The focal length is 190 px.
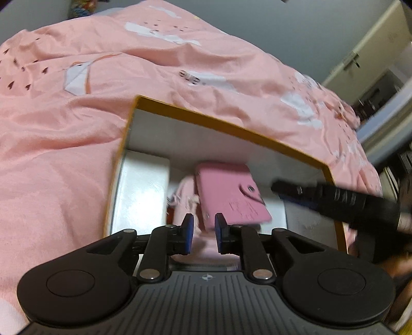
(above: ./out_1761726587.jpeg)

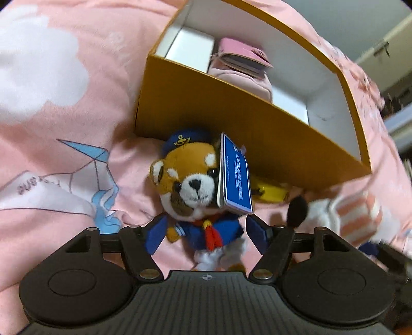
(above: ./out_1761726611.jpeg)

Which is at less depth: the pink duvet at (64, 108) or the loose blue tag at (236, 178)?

the pink duvet

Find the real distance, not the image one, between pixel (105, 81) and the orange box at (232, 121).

107 millimeters

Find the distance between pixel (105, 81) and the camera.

122 millimeters

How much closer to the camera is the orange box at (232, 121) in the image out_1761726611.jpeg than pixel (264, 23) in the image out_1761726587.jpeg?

1106 millimeters

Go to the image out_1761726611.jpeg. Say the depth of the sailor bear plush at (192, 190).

128 millimeters

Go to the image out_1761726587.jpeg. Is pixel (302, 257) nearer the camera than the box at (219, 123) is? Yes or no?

yes

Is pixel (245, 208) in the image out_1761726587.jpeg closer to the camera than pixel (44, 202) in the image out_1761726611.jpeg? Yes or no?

no

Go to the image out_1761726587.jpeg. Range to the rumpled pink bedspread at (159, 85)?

273 millimeters

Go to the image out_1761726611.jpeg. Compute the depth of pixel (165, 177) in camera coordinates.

138 millimeters

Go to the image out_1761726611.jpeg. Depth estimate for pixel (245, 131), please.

161 millimeters

